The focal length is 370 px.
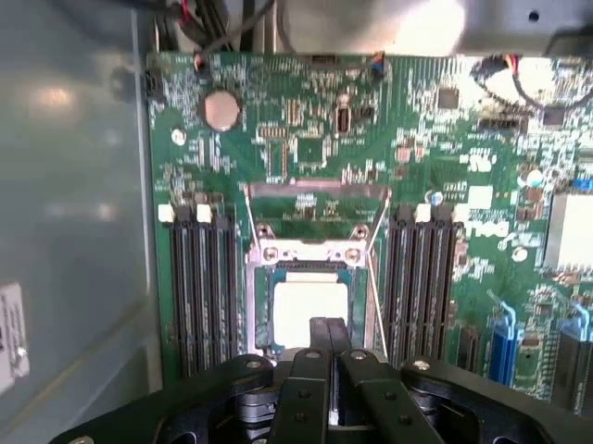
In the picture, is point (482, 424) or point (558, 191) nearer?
point (482, 424)

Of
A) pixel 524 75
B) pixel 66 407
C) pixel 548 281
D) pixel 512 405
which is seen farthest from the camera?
pixel 548 281

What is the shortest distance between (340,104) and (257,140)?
0.049m

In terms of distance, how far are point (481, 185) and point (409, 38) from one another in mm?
91

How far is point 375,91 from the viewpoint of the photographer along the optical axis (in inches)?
7.63

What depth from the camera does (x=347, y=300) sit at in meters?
0.210

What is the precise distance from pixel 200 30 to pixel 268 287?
0.465 ft

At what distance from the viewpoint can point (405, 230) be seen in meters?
0.203

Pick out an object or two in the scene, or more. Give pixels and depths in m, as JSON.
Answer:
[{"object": "green board", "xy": [305, 120], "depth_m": 0.197}, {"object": "cover", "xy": [315, 190], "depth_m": 0.204}, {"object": "cpu", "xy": [305, 298], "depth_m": 0.207}]

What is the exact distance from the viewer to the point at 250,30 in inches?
8.00

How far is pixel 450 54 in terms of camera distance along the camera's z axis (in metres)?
0.201

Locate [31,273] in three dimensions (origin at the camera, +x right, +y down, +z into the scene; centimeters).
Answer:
(-8.5, 1.5, 11.6)

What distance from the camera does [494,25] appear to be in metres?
0.199

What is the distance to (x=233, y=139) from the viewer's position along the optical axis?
0.200 metres

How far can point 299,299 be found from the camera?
0.207 metres

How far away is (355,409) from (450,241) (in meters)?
0.138

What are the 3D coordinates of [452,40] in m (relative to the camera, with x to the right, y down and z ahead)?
(0.087, -0.103, 0.200)

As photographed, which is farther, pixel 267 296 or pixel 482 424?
pixel 267 296
